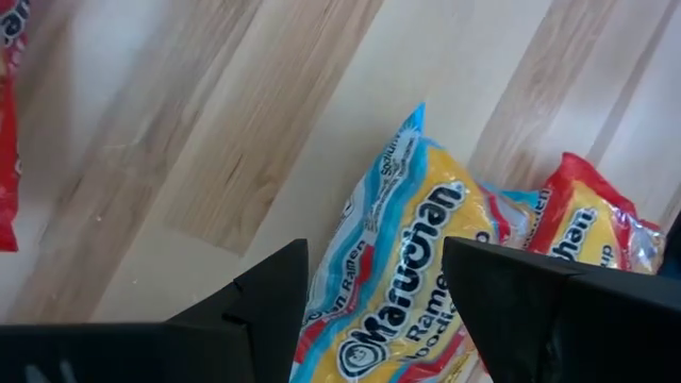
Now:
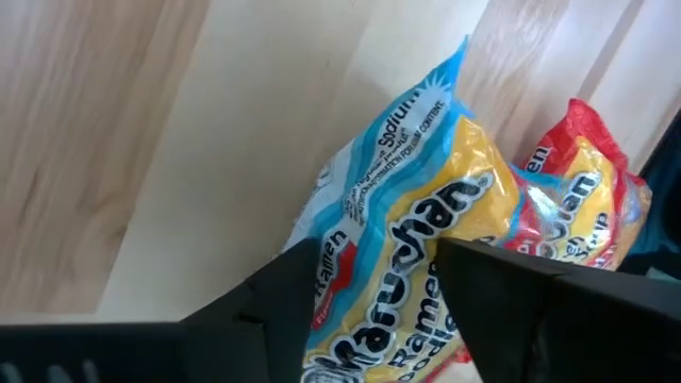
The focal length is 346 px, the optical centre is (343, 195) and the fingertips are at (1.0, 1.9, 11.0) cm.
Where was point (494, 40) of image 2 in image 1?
[512, 112]
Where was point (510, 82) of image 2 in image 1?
[526, 141]
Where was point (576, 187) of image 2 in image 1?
[576, 221]
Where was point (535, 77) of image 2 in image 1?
[546, 140]
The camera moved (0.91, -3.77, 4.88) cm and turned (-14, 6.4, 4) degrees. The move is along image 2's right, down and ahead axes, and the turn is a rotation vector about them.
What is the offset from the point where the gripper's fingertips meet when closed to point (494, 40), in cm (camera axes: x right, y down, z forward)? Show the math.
Match in image 1: (512, 112)
Lens distortion: small
Without the rotation = (512, 112) rotated by (14, -6.4, -4) degrees = (471, 10)
Shift in y = 10 − 40 = -30 px
Pixels from centre = 10 − 195 = -185 px
Depth = (focal length × move down − pixels from centre × move ahead) / shift = (346 × (-3.77) − (-185) × 4.88) / (-30) = (-1304.42 − (-902.8)) / (-30) = -401.62 / (-30) = 13.4 cm
Right of the camera = (x − centre x) × depth / focal length = (494 − 343) × 13.4 / 346 = 5.8 cm
Down from the camera = (y − centre y) × depth / focal length = (40 − 195) × 13.4 / 346 = -6.0 cm
Offset = (right, down, depth) − fingertips = (5.8, -6.0, 13.4) − (1.0, 1.9, 11.0) = (4.8, -7.9, 2.4) cm
Is that point where the fingertips would close? no
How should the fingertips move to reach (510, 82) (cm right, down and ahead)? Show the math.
Match in image 1: (526, 141)
Lens distortion: small
Without the rotation = (526, 141) rotated by (14, -6.4, -4) degrees = (483, 42)
Shift in y = 42 − 82 = -40 px
Pixels from centre = 42 − 195 = -153 px
Depth = (focal length × move down − pixels from centre × move ahead) / shift = (346 × (-3.77) − (-153) × 4.88) / (-40) = (-1304.42 − (-746.64)) / (-40) = -557.78 / (-40) = 13.9 cm
Right of the camera = (x − centre x) × depth / focal length = (510 − 343) × 13.9 / 346 = 6.7 cm
Down from the camera = (y − centre y) × depth / focal length = (82 − 195) × 13.9 / 346 = -4.5 cm
Offset = (right, down, depth) − fingertips = (6.7, -4.5, 13.9) − (1.0, 1.9, 11.0) = (5.7, -6.4, 2.9) cm
Is that point where the fingertips would close? no
